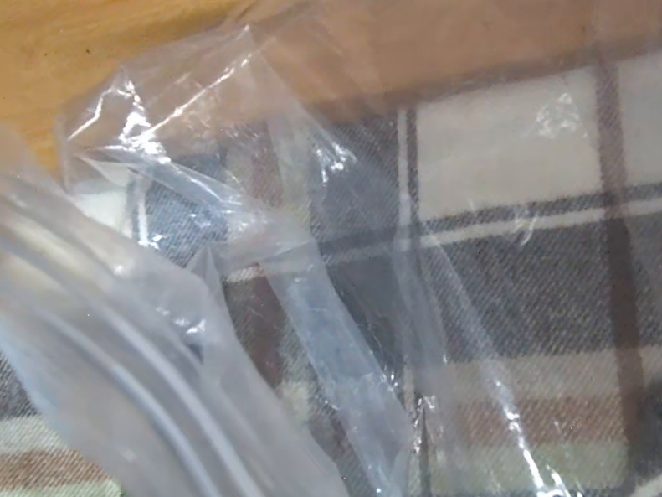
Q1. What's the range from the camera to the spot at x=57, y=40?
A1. Around 36.8 centimetres

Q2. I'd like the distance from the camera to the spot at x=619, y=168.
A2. Around 22.5 centimetres

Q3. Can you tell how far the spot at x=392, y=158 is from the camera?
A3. Around 26.3 centimetres

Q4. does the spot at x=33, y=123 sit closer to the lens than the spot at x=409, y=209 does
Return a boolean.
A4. False

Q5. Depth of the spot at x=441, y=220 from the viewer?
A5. Around 23.9 centimetres

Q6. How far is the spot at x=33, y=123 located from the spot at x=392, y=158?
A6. Around 23.3 centimetres

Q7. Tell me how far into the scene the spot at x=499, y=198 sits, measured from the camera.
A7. Around 23.5 centimetres

